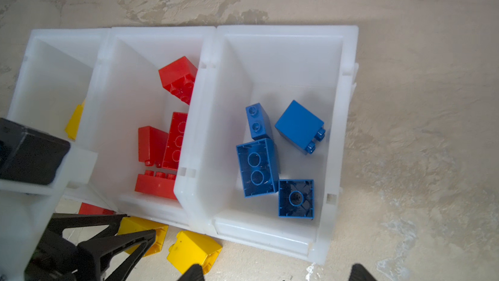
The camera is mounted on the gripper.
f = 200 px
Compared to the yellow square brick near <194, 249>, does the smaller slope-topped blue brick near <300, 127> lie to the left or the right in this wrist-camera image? right
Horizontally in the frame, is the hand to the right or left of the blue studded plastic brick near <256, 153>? right
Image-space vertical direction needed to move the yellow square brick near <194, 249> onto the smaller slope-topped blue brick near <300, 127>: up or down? up
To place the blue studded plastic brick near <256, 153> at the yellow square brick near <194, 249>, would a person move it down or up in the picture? down
